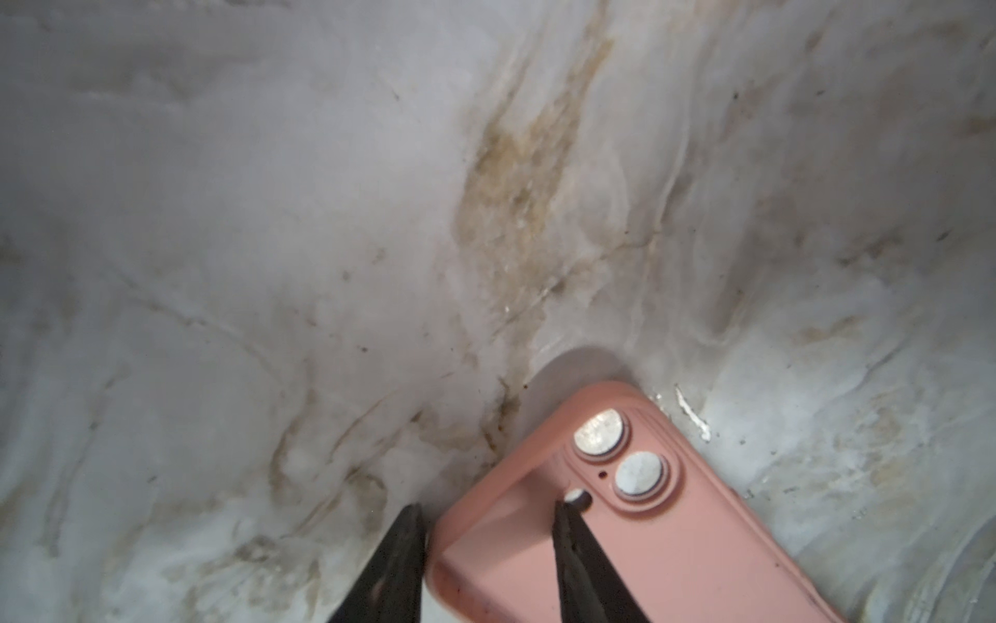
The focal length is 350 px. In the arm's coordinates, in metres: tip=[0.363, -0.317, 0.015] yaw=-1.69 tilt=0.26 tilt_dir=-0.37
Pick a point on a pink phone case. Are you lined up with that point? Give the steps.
Pink phone case: at (703, 567)
Where the gripper would land: (488, 530)
Offset right in the picture ≈ 0.065 m
Offset up in the picture ≈ -0.017 m
Picture right, in the arm's axes = (cos(yaw), sin(yaw)) = (cos(-1.69), sin(-1.69)) = (-0.119, -0.993)
Picture up, in the arm's axes = (-sin(yaw), cos(yaw)) = (0.993, -0.119)
Move = offset right × picture right + offset up × picture up = 0.065 × (-0.119, -0.993) + (-0.017) × (0.993, -0.119) = (-0.025, -0.063) m
New position = tip + move = (0.363, -0.317) + (-0.025, -0.063) = (0.338, -0.380) m
Length of the move = √((-0.025)² + (-0.063)²) = 0.068 m
Lined up (within 0.02 m)? 0.068 ≥ 0.02, so no
